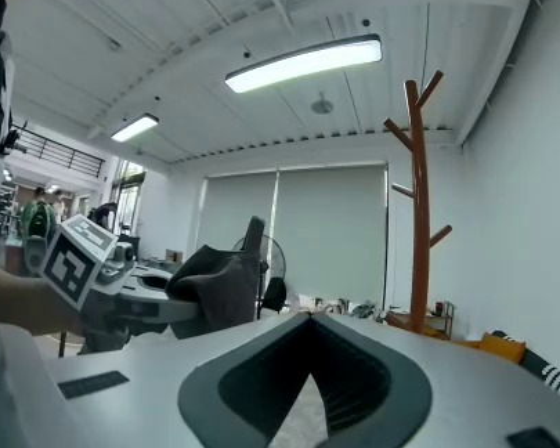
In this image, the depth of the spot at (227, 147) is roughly 351 centimeters.
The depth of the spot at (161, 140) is 339 centimeters.
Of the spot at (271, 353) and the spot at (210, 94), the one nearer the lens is the spot at (271, 353).
